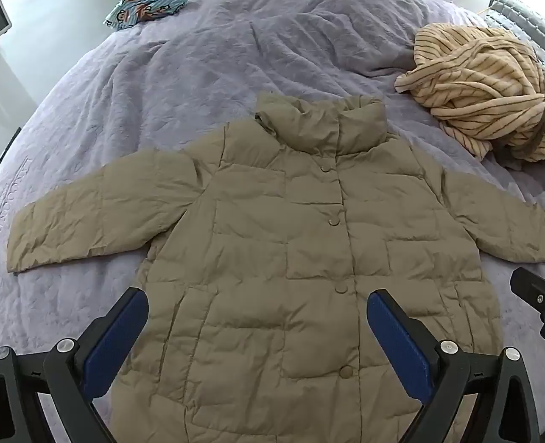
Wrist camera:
Could you estimate how far the spot at (316, 347) is from the camera in centimetres? Just the number.
Answer:
26.1
What's the camera's distance to the spot at (392, 175) in centimetres? Just the number.
Answer:
40.7
How far away from the viewer does the spot at (177, 266) sit in centimetres? Just the number.
Answer:
32.6
For the spot at (221, 80) and the spot at (225, 324), whose distance to the camera is larger?
Answer:
spot at (221, 80)
Nearer to camera: the spot at (385, 60), or the spot at (284, 159)?
Answer:
spot at (284, 159)
